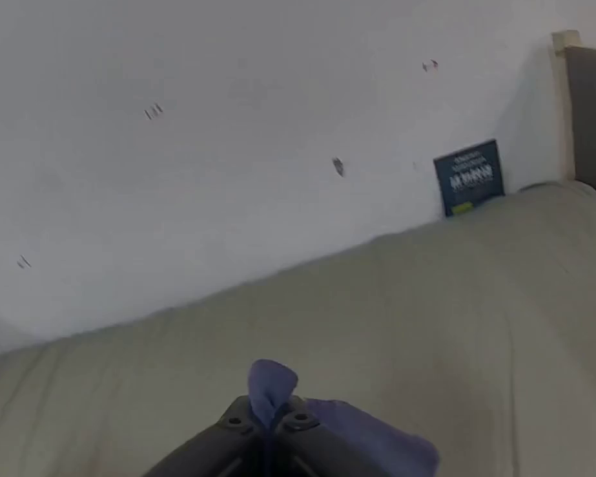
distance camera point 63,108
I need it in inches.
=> 28.3 inches
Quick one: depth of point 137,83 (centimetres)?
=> 71.0 centimetres
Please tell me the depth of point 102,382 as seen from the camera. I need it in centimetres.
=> 72.5 centimetres
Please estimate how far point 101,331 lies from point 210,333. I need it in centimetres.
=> 41.6 centimetres
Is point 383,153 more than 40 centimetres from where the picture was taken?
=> yes
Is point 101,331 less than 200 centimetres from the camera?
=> yes
